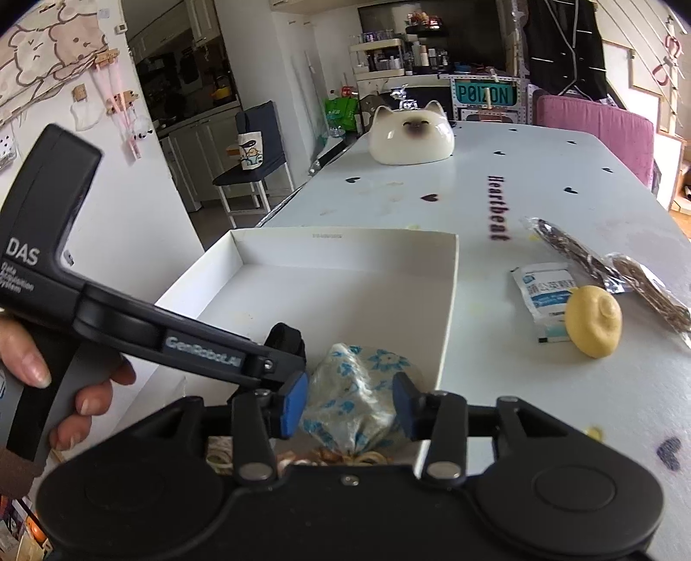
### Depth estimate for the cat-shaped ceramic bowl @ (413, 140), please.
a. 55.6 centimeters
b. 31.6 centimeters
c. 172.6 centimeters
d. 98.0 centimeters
a

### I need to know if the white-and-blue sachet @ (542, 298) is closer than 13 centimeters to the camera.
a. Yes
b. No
b

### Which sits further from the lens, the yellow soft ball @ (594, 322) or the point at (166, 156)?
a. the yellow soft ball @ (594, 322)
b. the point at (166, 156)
b

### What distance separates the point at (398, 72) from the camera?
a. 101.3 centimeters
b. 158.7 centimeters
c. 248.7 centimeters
b

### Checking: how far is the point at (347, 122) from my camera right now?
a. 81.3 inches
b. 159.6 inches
a

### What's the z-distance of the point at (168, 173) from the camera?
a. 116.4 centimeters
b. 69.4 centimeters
a

